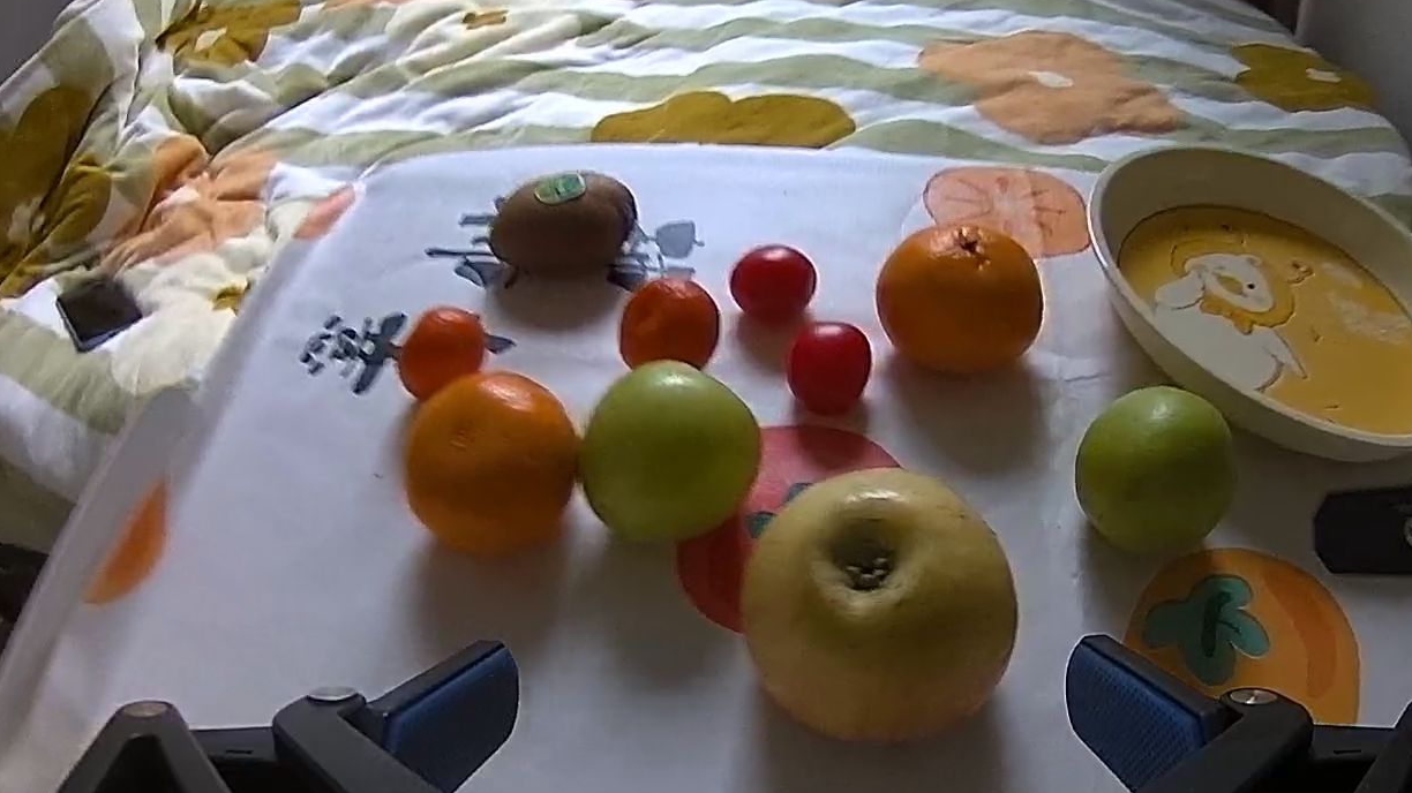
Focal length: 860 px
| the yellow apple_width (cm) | 6.8 |
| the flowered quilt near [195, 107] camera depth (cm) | 83.5 |
